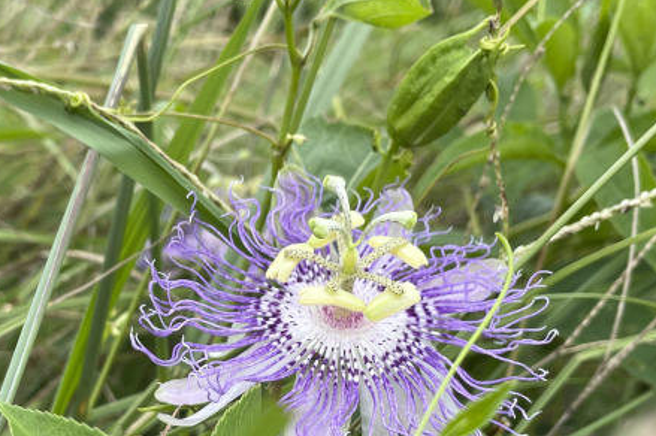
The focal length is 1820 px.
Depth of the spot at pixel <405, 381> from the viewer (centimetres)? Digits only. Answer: 31.7
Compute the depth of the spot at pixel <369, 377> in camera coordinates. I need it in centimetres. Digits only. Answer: 31.5
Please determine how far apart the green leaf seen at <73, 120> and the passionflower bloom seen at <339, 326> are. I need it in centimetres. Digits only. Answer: 5.9
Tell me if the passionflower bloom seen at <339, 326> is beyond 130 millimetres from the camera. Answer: yes
